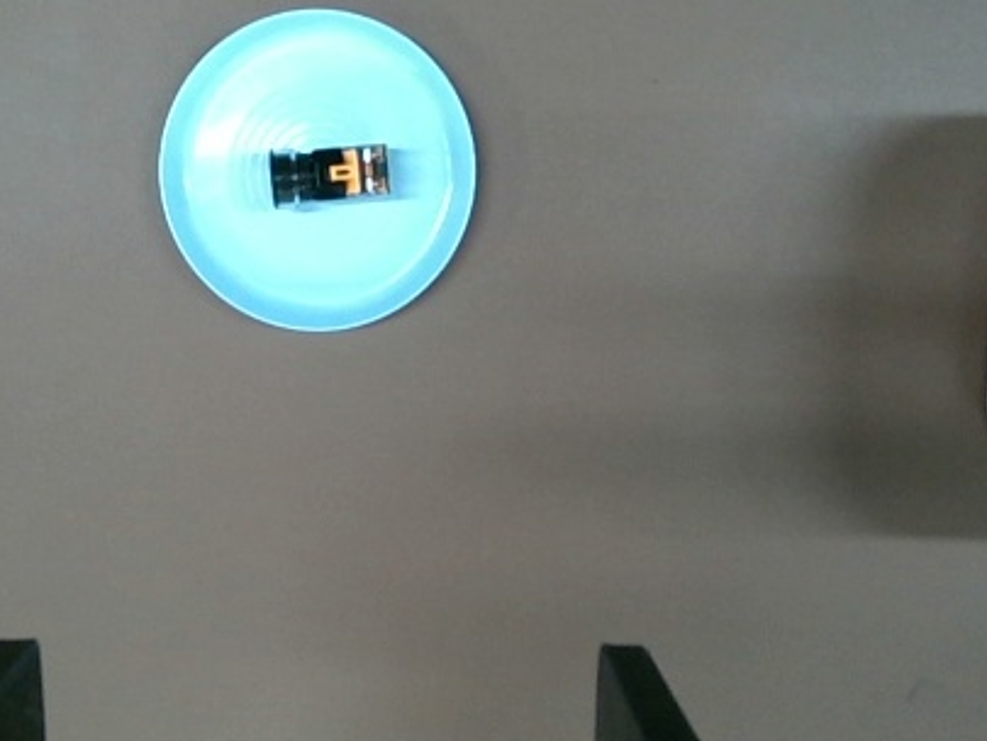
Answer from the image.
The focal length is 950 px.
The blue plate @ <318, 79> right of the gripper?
No
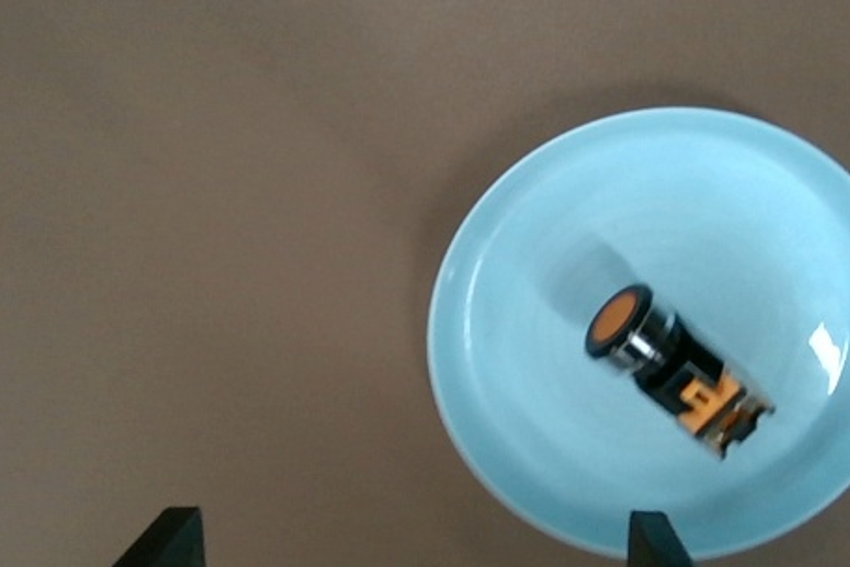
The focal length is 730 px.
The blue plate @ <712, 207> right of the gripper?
Yes
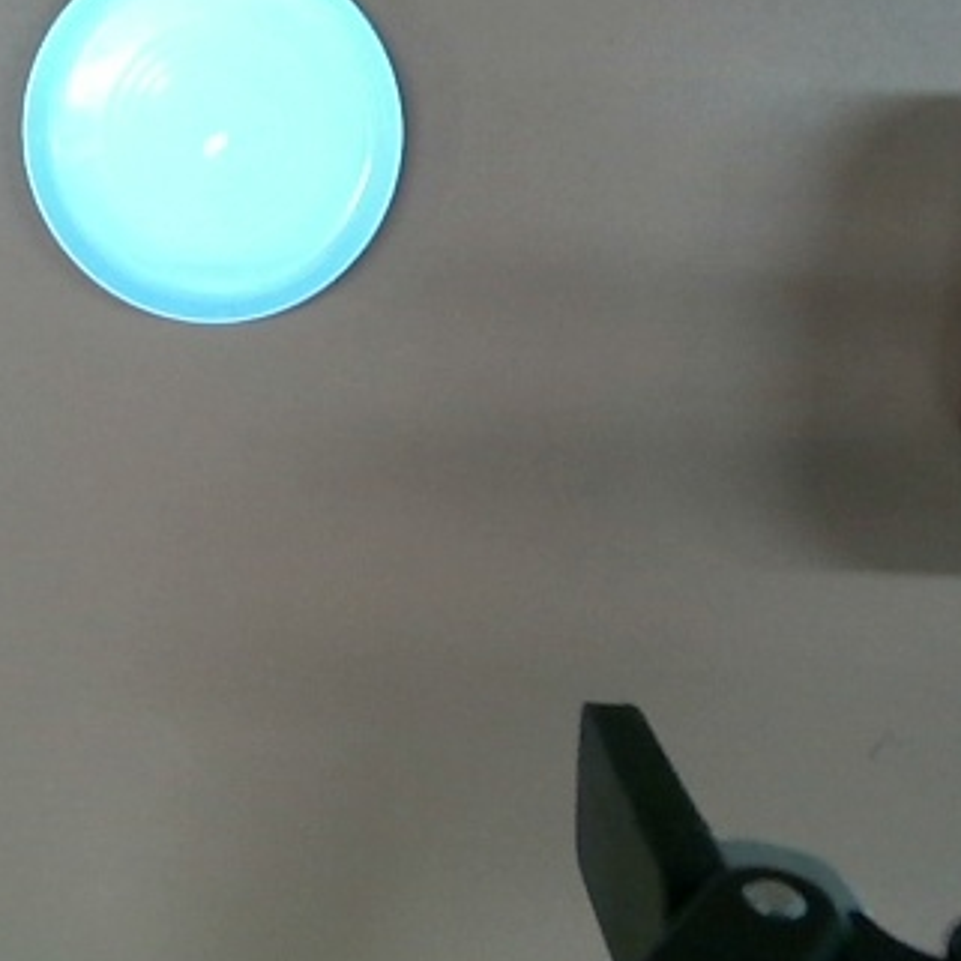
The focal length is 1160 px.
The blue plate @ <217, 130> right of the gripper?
No
